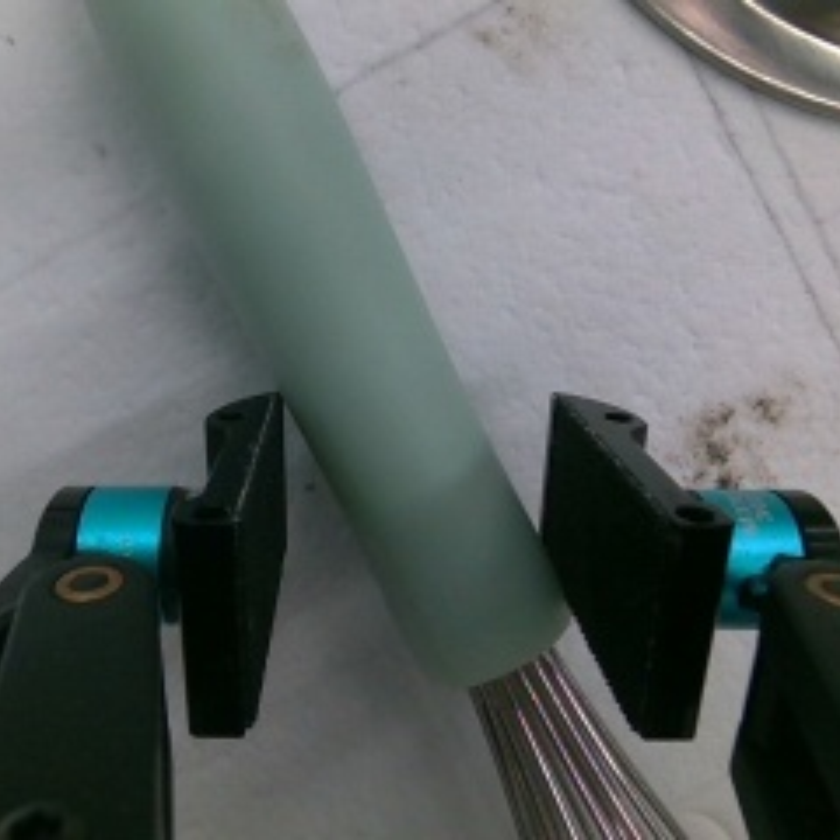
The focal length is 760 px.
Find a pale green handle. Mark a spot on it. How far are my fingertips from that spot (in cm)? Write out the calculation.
Where the fingertips would meet: pixel (408, 470), depth ~ 11.4 cm
Pale green handle: pixel (215, 61), depth ~ 8.8 cm
Forward = object depth - fingertip depth = 8.8 - 11.4 = -2.6 cm
Right of the fingertips ~ -2.5 cm
Down from the fingertips ~ -4.9 cm
Total distance = sqrt(forward**2 + right**2 + down**2) = sqrt((-2.6)**2 + (-2.5)**2 + (-4.9)**2) = 6.1 cm
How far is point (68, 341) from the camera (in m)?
0.111
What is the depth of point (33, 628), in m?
0.060
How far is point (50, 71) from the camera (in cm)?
10.9
